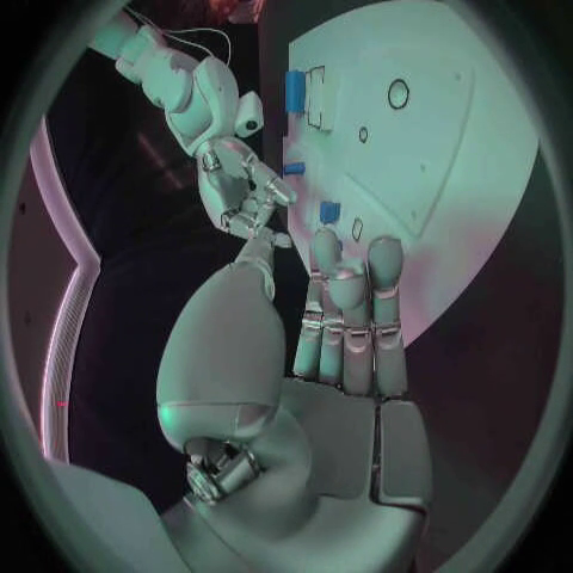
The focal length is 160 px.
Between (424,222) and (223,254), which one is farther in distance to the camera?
(223,254)

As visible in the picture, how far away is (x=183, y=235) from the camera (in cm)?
94.1

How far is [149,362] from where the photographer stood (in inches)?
22.05

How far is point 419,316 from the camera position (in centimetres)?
11.8

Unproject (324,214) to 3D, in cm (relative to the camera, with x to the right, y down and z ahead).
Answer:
(4.2, -7.1, 18.6)

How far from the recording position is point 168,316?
0.671 metres

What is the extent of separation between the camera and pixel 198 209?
1.019 meters

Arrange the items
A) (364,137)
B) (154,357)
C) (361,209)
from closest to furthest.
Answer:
(364,137) → (361,209) → (154,357)

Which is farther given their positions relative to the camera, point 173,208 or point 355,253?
point 173,208

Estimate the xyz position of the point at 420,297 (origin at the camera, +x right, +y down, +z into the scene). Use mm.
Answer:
(113, 7, 113)

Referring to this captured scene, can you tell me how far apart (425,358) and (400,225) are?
4.11 inches

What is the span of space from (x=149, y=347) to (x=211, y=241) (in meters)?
0.588

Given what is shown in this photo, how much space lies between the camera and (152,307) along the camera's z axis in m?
0.690

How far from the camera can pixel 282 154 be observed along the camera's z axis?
342mm

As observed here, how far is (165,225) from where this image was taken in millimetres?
1002

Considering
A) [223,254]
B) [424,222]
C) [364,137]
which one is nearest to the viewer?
[424,222]

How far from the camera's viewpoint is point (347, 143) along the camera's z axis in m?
0.146

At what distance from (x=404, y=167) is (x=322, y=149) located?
136mm

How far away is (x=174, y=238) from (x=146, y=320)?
0.499 m

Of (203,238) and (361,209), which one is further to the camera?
(203,238)

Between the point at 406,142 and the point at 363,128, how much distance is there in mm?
52

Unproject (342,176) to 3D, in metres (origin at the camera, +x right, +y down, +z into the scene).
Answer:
(0.064, -0.109, 0.175)

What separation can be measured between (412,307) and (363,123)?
0.148 m
